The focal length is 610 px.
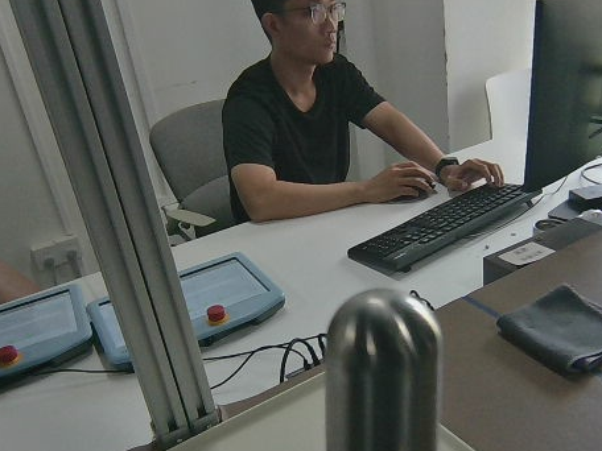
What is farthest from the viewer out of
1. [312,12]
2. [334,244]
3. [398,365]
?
[312,12]

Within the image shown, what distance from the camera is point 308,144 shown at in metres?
1.602

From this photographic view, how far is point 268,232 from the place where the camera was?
1.357 m

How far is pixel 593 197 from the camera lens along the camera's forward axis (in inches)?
48.40

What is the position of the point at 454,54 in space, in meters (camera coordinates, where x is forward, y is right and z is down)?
(2.336, 0.585, -0.650)

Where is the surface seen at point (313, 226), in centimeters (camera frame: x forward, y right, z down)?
(135.6, 2.8, 0.2)

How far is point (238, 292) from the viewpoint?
107.2cm

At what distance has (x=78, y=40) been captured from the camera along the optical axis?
0.476 metres

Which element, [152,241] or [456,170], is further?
[456,170]

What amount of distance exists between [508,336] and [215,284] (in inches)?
22.05

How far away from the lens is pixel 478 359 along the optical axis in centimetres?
69.7

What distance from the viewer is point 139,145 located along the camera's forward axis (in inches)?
20.38

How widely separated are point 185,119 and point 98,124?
1508mm

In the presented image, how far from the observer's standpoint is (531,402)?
0.620 metres

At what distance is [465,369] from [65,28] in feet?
1.707

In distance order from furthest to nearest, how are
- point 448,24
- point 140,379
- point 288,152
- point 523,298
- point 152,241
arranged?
point 448,24
point 288,152
point 523,298
point 140,379
point 152,241

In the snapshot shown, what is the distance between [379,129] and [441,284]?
0.688 metres

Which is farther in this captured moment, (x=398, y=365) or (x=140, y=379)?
(x=140, y=379)

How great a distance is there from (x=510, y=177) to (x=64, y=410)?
108.2 centimetres

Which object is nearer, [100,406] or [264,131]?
[100,406]

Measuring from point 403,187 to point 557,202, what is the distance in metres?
0.339

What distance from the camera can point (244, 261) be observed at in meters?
1.170

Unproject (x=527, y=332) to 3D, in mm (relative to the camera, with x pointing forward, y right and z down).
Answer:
(704, 266, 126)
